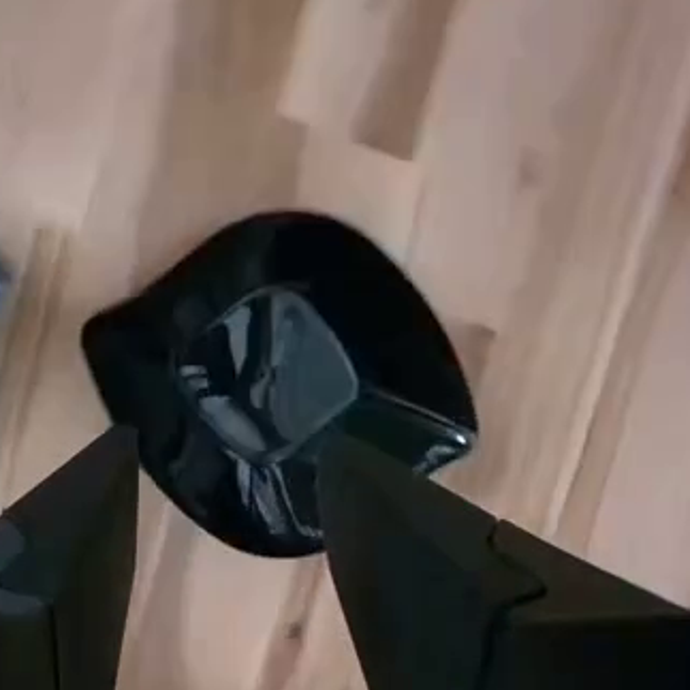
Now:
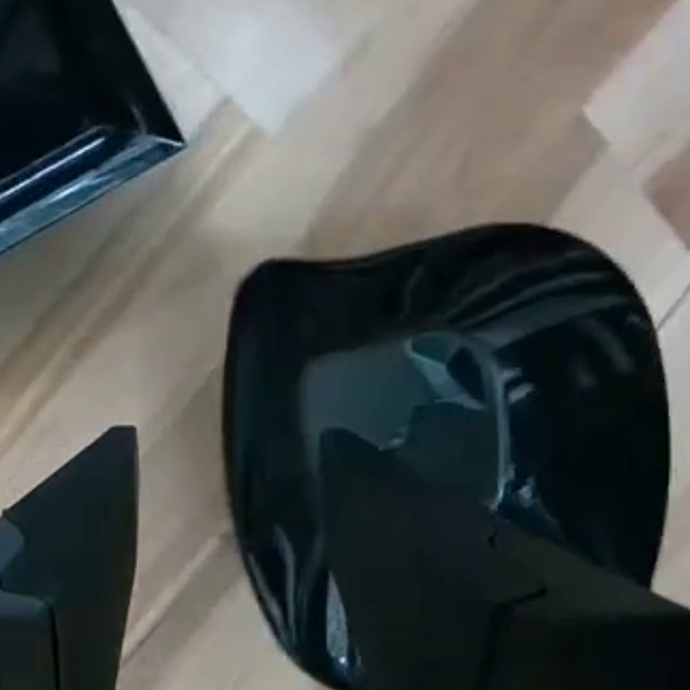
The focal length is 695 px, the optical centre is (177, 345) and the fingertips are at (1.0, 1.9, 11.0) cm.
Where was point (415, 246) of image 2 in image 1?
[193, 253]
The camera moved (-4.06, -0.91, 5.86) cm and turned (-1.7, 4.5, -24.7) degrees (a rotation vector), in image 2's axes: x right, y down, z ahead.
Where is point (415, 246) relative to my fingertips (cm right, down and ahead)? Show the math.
Same point in image 1: (193, 253)
Lens distortion: small
Corrected for the turn = (193, 253) rotated by (1.7, -4.5, 24.7) degrees = (182, 236)
Disparity in x = 182 - 415 = -233 px
Pixels from centre = 182 - 177 = 5 px
Depth = (focal length * move right - pixels from centre * move ahead) / disparity = (695 * (-4.06) - 5 * 5.86) / (-233) = (-2821.7 - 29.3) / (-233) = -2851 / (-233) = 12.2 cm
Right of the camera = (x - centre x) * depth / focal length = (415 - 177) * 12.2 / 695 = 4.2 cm
Down from the camera = (y - centre y) * depth / focal length = (246 - 345) * 12.2 / 695 = -1.7 cm
Offset = (right, down, depth) - fingertips = (4.2, -1.7, 12.2) - (1.0, 1.9, 11.0) = (3.2, -3.6, 1.2) cm
Is that point where the fingertips would close? no
